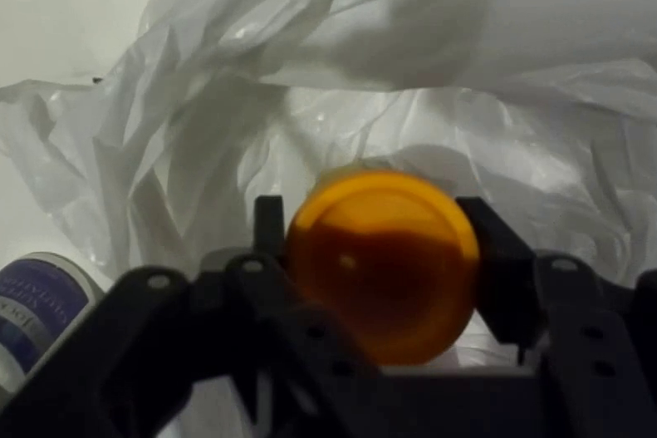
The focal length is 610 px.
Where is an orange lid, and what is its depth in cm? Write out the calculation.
Location: (380, 236)
Edge pixels: (314, 190), (464, 326)
Apparent size = √((464 - 314)² + (326 - 190)²) = 202 px
Physical size ≈ 4.9 cm
Depth = focal length · physical size / apparent size = 610 · 4.9 / 202 = 14.8 cm
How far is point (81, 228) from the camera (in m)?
0.167
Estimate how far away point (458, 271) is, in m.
0.150
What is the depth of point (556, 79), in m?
0.178
